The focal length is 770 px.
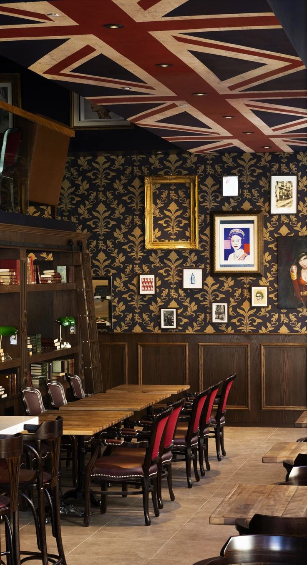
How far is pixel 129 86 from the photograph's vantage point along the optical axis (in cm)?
654

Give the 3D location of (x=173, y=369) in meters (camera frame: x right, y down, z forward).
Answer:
(0.29, 1.26, 11.09)

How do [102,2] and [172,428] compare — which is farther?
[172,428]

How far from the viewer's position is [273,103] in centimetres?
724

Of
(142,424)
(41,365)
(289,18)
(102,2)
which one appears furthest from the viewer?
(41,365)

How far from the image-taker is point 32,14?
4.62m

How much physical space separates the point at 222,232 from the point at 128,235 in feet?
4.52

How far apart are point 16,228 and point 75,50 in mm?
2823

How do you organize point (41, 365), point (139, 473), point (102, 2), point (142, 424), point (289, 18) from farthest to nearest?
point (41, 365)
point (142, 424)
point (139, 473)
point (289, 18)
point (102, 2)

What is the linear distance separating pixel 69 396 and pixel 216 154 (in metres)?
4.00

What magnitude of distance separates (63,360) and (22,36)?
16.8 ft

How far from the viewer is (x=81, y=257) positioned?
9.75 m

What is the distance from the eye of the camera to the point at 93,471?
6.21 m

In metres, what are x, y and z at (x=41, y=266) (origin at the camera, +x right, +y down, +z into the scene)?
(-1.44, -0.20, 9.84)

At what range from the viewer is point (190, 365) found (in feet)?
36.2

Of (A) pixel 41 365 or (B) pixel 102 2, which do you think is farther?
(A) pixel 41 365

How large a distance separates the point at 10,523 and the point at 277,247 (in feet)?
23.4

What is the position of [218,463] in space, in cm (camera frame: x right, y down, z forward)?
(72, 202, 855)

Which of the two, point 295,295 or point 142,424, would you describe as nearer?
point 142,424

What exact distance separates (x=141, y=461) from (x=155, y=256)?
518cm

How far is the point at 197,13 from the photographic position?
180 inches

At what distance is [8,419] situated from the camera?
528 centimetres

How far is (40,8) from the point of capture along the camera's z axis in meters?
4.51
